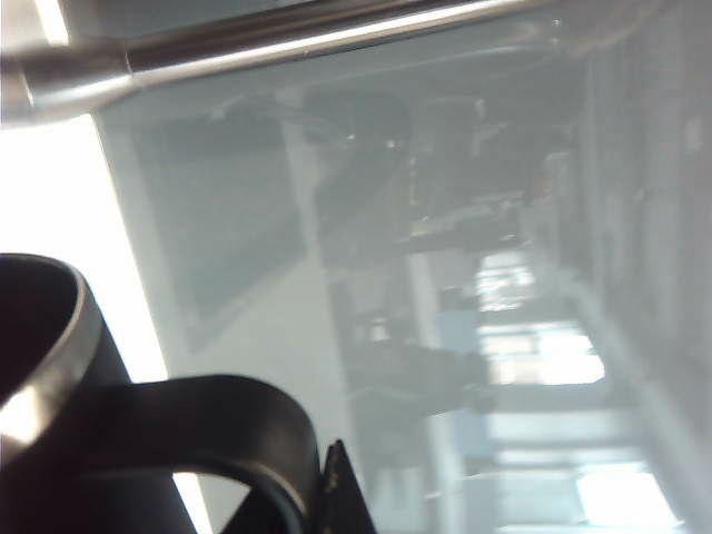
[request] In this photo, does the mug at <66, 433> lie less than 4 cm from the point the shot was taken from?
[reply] no
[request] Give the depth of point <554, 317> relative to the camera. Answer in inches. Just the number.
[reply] 13.7
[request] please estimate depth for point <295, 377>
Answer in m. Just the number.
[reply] 0.394
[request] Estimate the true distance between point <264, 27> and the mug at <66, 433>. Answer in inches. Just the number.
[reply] 8.7
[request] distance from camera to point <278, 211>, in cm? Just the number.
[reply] 35.1
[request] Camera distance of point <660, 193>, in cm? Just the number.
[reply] 30.9
